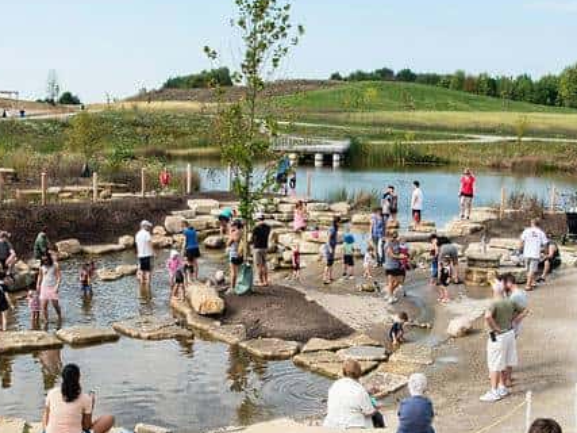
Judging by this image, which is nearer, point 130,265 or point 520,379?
point 520,379

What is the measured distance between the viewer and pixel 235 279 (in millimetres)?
21523

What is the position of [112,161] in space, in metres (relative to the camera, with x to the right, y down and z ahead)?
(-8.02, -2.47, 42.10)

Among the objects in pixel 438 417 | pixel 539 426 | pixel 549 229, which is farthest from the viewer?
pixel 549 229

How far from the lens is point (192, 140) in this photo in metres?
66.4

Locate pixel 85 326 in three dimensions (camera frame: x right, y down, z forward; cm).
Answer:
(-405, 221, 1821)

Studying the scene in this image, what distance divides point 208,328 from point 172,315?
59.9 inches

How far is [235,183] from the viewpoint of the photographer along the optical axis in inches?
869

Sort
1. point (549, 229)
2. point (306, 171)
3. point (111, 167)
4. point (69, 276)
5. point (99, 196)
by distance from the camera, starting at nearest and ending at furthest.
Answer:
point (69, 276) → point (549, 229) → point (99, 196) → point (111, 167) → point (306, 171)

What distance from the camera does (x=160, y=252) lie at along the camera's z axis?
27.7 m

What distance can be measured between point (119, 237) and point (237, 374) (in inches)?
564

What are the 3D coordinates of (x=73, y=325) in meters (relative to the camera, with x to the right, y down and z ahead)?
(-4.38, 2.22, 18.59)

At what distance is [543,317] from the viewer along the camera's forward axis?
18.1 m

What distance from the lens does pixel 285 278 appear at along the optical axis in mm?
23946

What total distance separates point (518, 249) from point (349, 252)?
4490 millimetres

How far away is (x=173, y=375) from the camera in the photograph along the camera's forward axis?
15544 millimetres

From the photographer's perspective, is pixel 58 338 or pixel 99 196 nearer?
pixel 58 338

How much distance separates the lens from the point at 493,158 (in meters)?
59.4

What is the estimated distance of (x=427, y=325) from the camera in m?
18.7

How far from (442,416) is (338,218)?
64.5 ft

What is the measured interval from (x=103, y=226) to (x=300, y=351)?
1419 cm

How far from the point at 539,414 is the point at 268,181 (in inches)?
434
